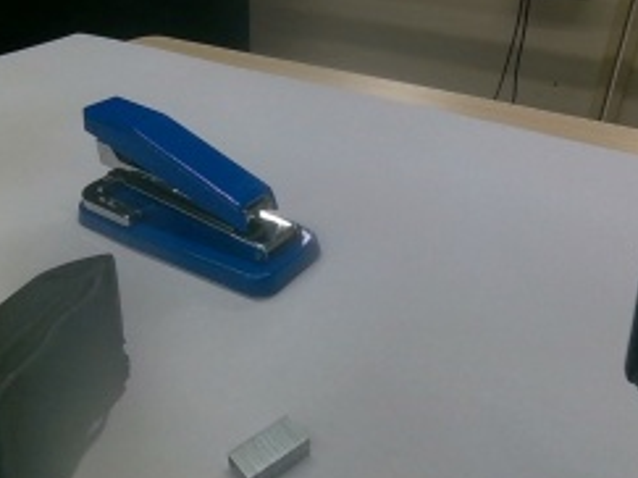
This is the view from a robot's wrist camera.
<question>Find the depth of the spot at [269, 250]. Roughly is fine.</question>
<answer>10in.</answer>
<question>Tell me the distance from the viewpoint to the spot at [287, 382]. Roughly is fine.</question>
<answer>8in.</answer>
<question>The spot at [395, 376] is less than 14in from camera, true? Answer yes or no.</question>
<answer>Yes.</answer>
